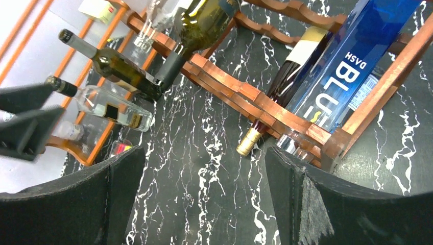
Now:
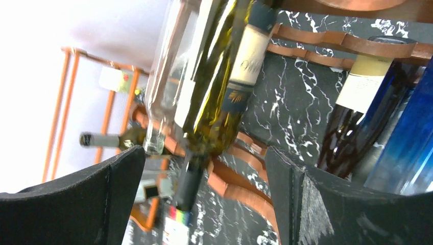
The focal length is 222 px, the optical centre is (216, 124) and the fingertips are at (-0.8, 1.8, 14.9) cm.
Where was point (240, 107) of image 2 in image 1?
[229, 9]
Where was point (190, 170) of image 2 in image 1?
[176, 54]
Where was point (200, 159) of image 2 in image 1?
[187, 46]
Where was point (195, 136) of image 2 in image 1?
[193, 20]
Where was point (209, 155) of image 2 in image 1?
[195, 44]
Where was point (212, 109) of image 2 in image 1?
[210, 2]
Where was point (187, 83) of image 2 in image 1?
out of view
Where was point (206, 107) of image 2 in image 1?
out of view
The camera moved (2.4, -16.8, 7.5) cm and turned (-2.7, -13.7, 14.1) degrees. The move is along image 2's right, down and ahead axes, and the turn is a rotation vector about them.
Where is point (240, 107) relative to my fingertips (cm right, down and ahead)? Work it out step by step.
In image 1: (229, 9)
Lens distortion: small
With the camera's turn undone = (229, 9) rotated by (2.7, 13.7, -14.1) degrees = (253, -14)
Shift in y = -14 - 107 = -121 px
Pixels from centre = -14 - 124 = -138 px
Depth = (focal length * move down - pixels from centre * move ahead) / shift = (222 * (-16.8) - (-138) * 7.5) / (-121) = (-3729.6 - (-1035)) / (-121) = -2694.6 / (-121) = 22.3 cm
Right of the camera = (x - centre x) * depth / focal length = (240 - 216) * 22.3 / 222 = 2.4 cm
Down from the camera = (y - centre y) * depth / focal length = (107 - 124) * 22.3 / 222 = -1.7 cm
From the fingertips = (right, down, depth) - fingertips = (2.4, -1.7, 22.3) - (-0.8, 1.8, 14.9) = (3.2, -3.5, 7.4) cm
Between the fingers? no
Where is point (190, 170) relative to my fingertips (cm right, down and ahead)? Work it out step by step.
In image 1: (176, 54)
Lens distortion: small
With the camera's turn undone = (176, 54) rotated by (2.7, 13.7, -14.1) degrees = (212, 50)
Shift in y = 50 - 170 = -120 px
Pixels from centre = 50 - 124 = -74 px
Depth = (focal length * move down - pixels from centre * move ahead) / shift = (222 * (-16.8) - (-74) * 7.5) / (-120) = (-3729.6 - (-555)) / (-120) = -3174.6 / (-120) = 26.5 cm
Right of the camera = (x - centre x) * depth / focal length = (190 - 216) * 26.5 / 222 = -3.1 cm
Down from the camera = (y - centre y) * depth / focal length = (170 - 124) * 26.5 / 222 = 5.5 cm
From the fingertips = (right, down, depth) - fingertips = (-3.1, 5.5, 26.5) - (-0.8, 1.8, 14.9) = (-2.3, 3.7, 11.6) cm
Between the fingers? no
